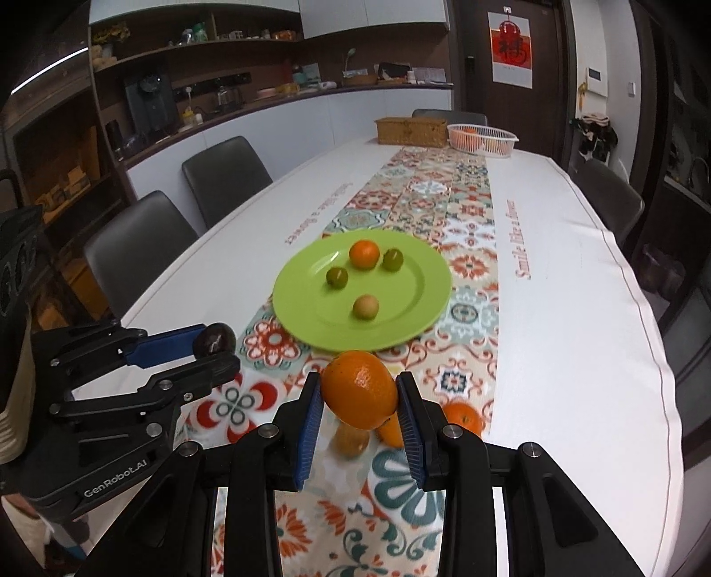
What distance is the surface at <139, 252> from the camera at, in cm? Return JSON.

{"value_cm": 64.9}

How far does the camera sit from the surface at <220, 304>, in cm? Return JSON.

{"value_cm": 36.1}

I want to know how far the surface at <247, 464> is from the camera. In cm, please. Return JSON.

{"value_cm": 6.2}

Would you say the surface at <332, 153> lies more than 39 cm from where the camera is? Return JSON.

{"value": true}

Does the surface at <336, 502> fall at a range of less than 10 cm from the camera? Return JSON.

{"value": false}

